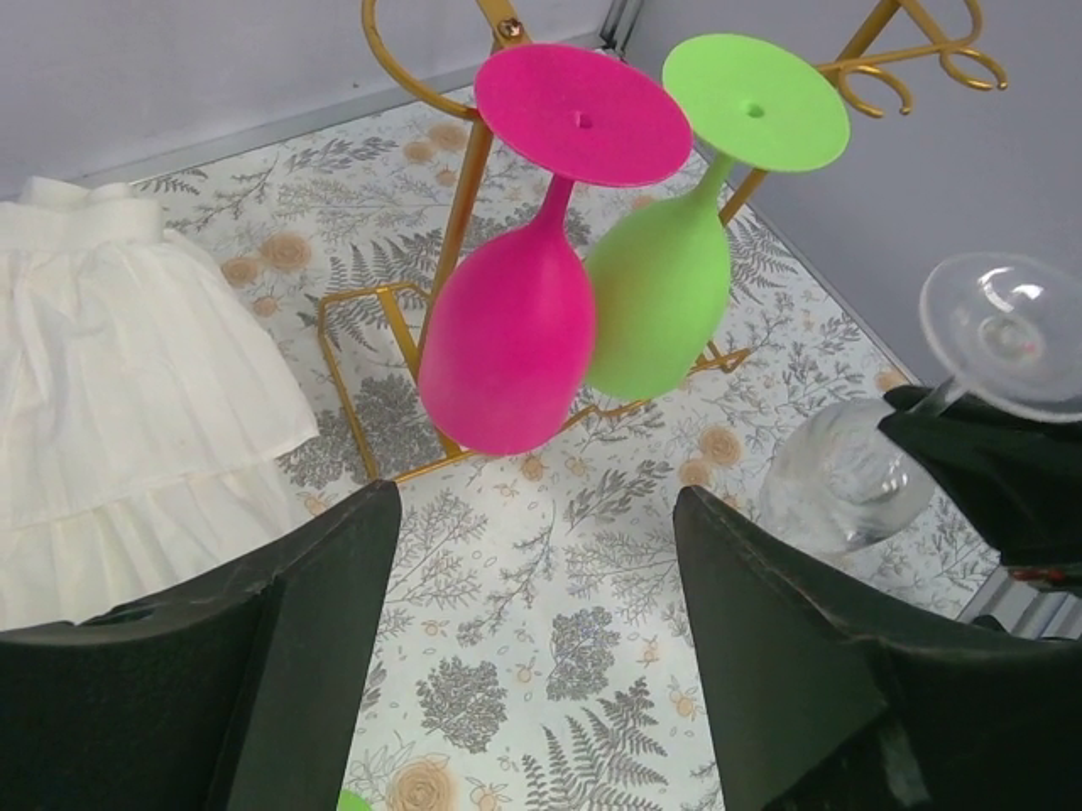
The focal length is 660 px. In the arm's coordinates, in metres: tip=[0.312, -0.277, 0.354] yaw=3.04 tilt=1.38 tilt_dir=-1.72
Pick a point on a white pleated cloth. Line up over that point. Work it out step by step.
White pleated cloth: pixel (136, 423)
Going straight down, the gripper lands at: (395, 674)
Error right in the image ≈ -0.182 m
Error up in the image ≈ 0.137 m
Image right, in the arm's axes = (cos(yaw), sin(yaw)) = (cos(3.04), sin(3.04)) = (-0.995, 0.101)
Image up, in the arm's axes = (-sin(yaw), cos(yaw)) = (-0.101, -0.995)
Move = error right × image right + error up × image up = -0.182 × (-0.995, 0.101) + 0.137 × (-0.101, -0.995) = (0.167, -0.155) m
Target = tip + move = (0.312, -0.277) + (0.167, -0.155) = (0.479, -0.432) m
Distance to move = √(0.167² + (-0.155)²) = 0.228 m
Lined up before moving (within 0.02 m)? 0.228 ≥ 0.02, so no
